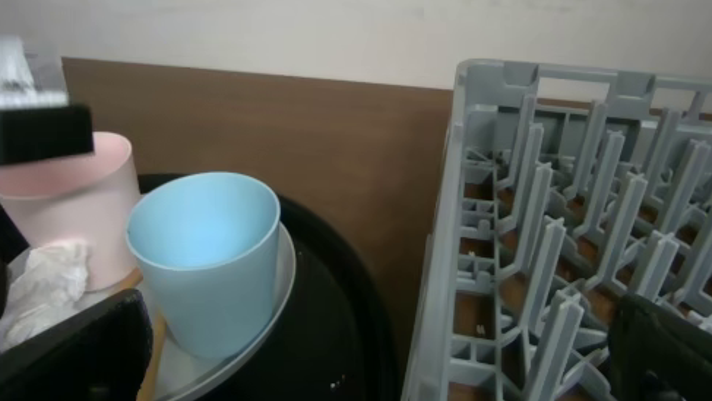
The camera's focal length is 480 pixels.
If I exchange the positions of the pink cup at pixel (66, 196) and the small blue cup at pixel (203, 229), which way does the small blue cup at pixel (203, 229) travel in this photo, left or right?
left
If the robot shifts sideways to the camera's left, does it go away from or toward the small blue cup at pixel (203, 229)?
toward
